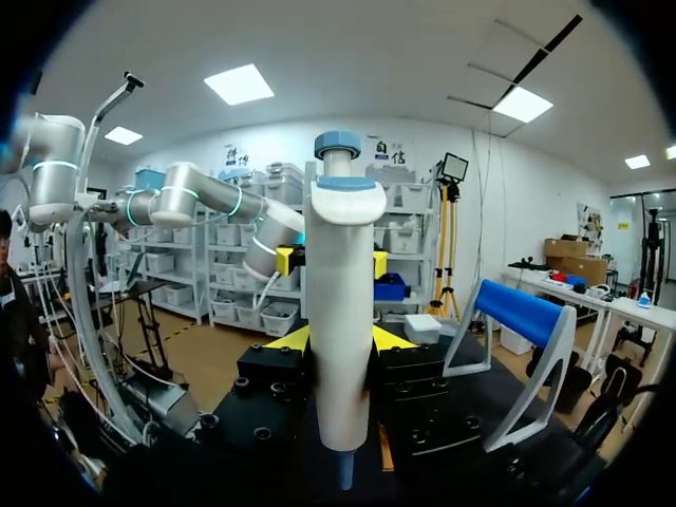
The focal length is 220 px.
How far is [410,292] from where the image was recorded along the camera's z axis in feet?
6.66

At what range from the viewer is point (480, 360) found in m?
0.51

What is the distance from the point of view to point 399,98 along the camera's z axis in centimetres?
200.7

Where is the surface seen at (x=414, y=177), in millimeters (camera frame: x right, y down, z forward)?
(847, -809, 2441)

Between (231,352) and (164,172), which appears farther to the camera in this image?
(164,172)

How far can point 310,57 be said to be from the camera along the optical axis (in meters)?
1.38

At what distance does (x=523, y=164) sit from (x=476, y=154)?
898 millimetres

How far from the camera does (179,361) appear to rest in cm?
135.7

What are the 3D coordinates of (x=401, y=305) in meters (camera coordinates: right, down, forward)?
(0.669, 0.664, 2.390)

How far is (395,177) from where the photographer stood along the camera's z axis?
246.0 centimetres

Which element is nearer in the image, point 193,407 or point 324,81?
point 193,407

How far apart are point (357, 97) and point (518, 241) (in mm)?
2756

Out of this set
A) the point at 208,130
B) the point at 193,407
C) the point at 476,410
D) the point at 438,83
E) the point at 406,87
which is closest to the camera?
the point at 476,410

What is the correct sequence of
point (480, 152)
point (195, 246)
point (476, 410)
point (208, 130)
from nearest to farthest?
1. point (476, 410)
2. point (195, 246)
3. point (480, 152)
4. point (208, 130)

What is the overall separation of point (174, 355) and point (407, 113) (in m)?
3.62

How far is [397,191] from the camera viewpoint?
1.99 meters

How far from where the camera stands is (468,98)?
5.662 ft

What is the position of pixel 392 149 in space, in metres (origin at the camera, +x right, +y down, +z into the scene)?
(0.598, -1.168, 2.453)

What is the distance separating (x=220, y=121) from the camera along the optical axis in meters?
2.38

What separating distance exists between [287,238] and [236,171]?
2.69m

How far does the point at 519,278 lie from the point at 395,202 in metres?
1.57

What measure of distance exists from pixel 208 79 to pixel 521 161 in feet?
13.28

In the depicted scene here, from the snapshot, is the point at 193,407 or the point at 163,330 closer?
the point at 193,407
